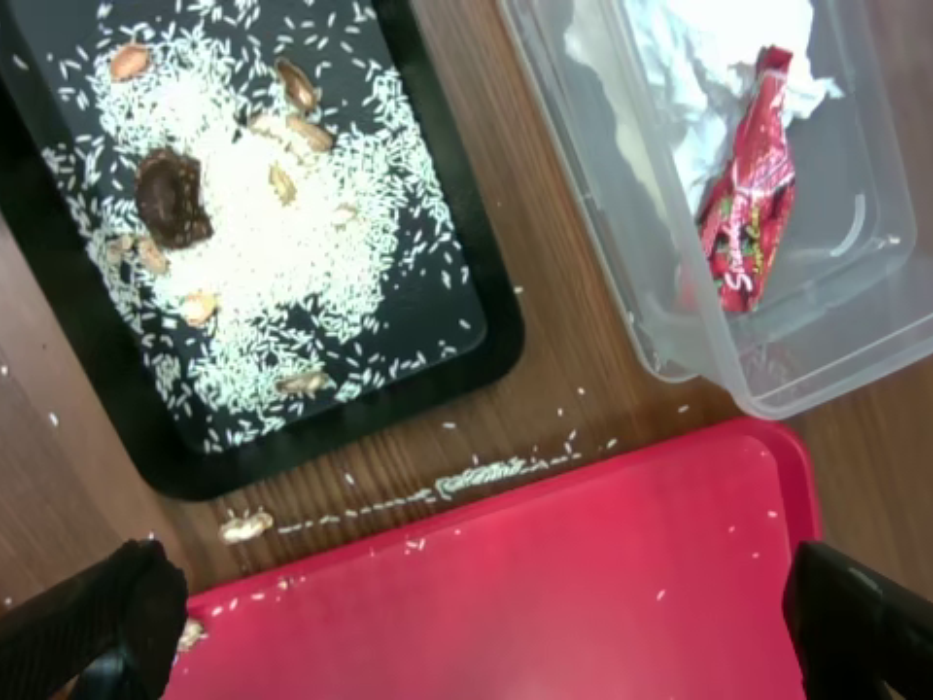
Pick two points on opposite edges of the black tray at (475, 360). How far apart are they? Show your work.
Actual size ≈ 19.9 cm
Opposite edges: (28, 262), (441, 84)
Apparent size = sqrt((441 - 28)^2 + (262 - 84)^2) = 450 px
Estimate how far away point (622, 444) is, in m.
0.37
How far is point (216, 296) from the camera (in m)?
0.31
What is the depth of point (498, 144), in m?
0.33
